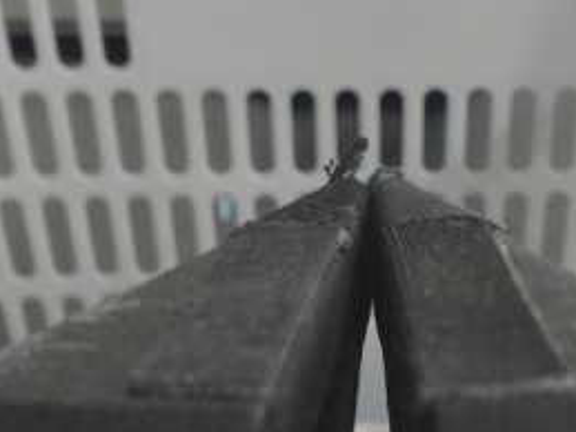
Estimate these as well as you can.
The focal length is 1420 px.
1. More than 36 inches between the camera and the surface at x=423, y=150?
no
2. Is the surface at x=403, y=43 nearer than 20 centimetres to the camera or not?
no
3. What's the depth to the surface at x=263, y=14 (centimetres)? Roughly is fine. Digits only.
49
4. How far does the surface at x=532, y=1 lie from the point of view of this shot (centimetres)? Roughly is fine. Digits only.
48
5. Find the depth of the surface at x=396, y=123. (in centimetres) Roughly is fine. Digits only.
52
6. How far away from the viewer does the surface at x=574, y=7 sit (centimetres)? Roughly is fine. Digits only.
48
